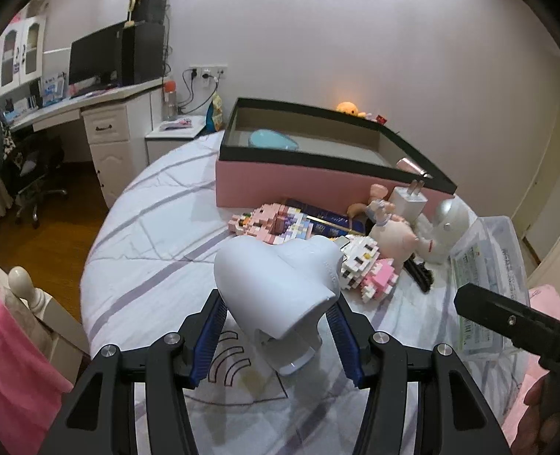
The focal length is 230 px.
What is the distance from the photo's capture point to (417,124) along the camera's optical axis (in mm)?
1312

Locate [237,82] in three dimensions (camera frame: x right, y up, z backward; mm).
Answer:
(-257, 895, -1181)

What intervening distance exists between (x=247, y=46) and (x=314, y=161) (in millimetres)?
1339

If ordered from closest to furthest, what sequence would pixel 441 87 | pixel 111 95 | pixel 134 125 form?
1. pixel 111 95
2. pixel 134 125
3. pixel 441 87

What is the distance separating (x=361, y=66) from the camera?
109.4 cm

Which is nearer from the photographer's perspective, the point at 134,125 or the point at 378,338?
the point at 378,338

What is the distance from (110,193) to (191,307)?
1.356 m

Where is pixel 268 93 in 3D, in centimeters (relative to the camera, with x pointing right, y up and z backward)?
(-6.6, 83.1, -123.6)

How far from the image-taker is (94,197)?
3.957 feet

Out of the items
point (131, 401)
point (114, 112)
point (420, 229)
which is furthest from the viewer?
point (114, 112)

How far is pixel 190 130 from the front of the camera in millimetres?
1085

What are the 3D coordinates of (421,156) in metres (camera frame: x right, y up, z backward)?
(0.214, 0.109, -0.284)

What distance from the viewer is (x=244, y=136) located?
0.337m

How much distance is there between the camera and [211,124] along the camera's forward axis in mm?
1177

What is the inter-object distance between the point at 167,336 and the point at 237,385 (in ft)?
0.162

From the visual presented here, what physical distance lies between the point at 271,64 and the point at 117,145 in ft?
3.216

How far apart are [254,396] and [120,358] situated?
0.068 metres

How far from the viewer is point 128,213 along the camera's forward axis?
0.173m

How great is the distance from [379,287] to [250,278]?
101mm

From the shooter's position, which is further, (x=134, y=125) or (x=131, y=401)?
(x=134, y=125)

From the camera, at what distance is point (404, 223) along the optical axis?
0.606 ft

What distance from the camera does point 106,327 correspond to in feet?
0.323

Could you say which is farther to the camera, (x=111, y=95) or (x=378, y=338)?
(x=111, y=95)
